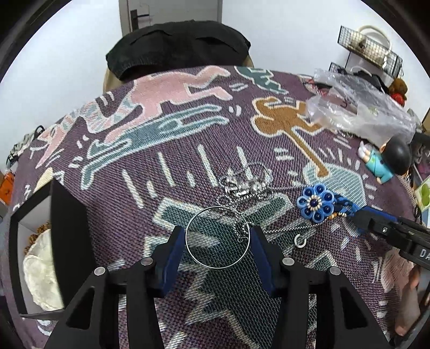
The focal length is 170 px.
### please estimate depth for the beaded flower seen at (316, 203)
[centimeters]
13.5 centimeters.

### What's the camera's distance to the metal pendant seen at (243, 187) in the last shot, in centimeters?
16.5 centimeters.

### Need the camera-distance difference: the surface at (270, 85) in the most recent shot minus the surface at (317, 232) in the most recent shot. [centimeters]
17.3 centimeters.

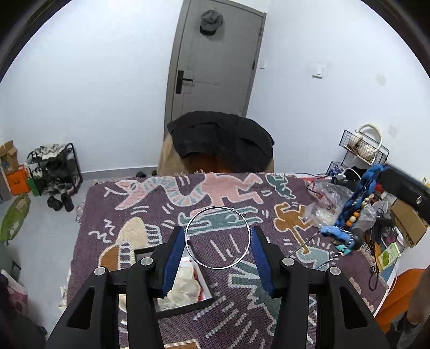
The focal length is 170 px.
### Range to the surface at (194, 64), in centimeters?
121.5 centimeters.

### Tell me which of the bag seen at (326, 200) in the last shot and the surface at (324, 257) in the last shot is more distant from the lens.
The bag seen at (326, 200) in the last shot.

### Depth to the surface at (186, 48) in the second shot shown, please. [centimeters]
108.6 centimeters.

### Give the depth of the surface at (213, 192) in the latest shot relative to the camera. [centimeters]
48.7 centimeters.

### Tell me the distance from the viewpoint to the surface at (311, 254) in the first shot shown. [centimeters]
12.6 centimeters.

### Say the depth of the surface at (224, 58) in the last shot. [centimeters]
125.2 centimeters.

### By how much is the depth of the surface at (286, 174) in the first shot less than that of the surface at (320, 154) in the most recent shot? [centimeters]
75.5 centimeters.

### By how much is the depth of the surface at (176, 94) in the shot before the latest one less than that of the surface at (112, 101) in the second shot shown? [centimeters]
87.8 centimeters.

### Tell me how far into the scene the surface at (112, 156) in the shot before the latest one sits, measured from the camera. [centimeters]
18.4 centimeters.

